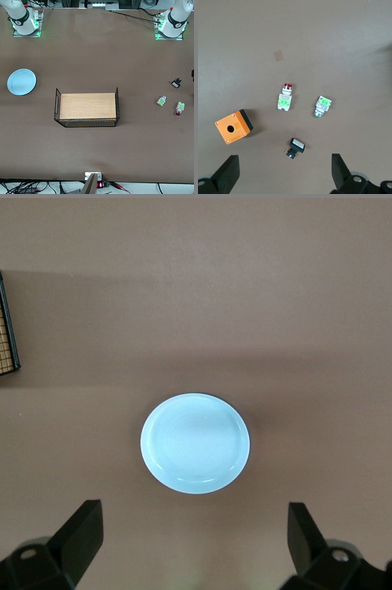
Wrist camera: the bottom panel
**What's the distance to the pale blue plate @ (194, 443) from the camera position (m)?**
Depth: 0.560 m.

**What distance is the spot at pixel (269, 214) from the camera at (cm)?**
Looks like 45.4 cm.

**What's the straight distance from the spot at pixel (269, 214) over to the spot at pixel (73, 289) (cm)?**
Around 31.9 cm.

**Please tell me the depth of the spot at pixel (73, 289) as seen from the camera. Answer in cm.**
Maybe 50.5 cm.

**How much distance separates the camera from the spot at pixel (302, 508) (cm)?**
13.3 cm from the camera.

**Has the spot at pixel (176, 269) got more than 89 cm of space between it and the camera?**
No

